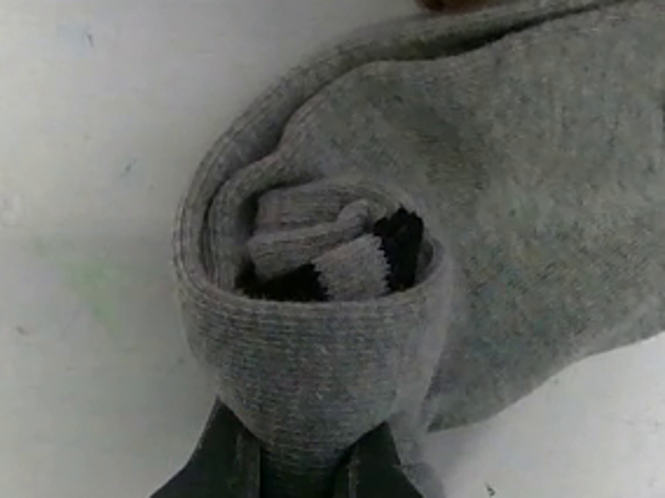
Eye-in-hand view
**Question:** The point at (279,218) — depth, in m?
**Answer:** 0.131 metres, roughly.

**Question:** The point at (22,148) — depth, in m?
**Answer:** 0.141 metres, roughly.

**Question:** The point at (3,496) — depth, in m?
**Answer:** 0.161 metres, roughly.

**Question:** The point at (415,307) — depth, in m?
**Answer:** 0.122 metres, roughly.

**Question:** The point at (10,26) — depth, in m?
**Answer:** 0.135 metres, roughly.

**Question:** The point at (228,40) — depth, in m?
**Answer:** 0.146 metres, roughly.

